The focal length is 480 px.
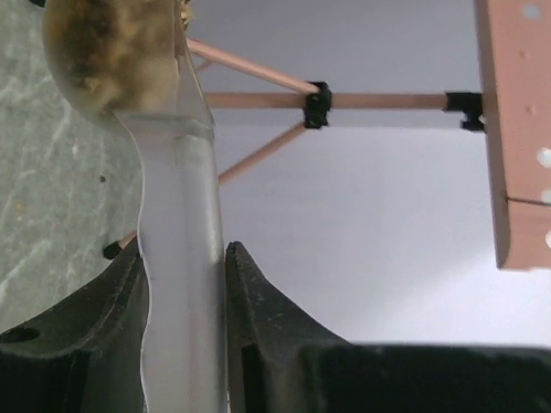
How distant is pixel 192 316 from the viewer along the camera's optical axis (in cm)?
12.7

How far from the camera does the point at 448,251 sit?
45.06 inches

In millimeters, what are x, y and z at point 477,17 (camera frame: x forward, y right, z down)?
(560, 225, -213)

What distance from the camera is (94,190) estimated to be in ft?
1.821

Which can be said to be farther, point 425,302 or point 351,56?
point 425,302

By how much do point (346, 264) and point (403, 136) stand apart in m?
0.344

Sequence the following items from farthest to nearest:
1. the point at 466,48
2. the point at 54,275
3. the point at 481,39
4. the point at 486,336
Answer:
the point at 486,336
the point at 466,48
the point at 481,39
the point at 54,275

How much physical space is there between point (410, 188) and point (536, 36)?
0.638 meters

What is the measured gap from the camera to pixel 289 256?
3.666 feet

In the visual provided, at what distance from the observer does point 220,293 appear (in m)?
0.131

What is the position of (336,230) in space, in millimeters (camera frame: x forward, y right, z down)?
(1138, 137, 55)

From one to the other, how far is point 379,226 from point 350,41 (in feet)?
1.537

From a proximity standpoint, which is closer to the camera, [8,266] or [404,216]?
[8,266]

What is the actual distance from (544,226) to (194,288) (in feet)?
1.525

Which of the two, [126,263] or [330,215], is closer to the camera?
[126,263]

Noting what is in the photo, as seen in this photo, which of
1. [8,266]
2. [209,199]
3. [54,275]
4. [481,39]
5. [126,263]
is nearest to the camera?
[126,263]

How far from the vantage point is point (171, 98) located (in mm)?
139

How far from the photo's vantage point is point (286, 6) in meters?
0.729

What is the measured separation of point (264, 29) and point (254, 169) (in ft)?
1.400

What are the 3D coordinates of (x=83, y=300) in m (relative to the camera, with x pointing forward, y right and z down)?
(0.089, -0.037, 0.018)

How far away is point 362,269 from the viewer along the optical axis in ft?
3.680

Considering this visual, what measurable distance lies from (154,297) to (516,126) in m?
0.497

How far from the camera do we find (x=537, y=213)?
0.501 metres
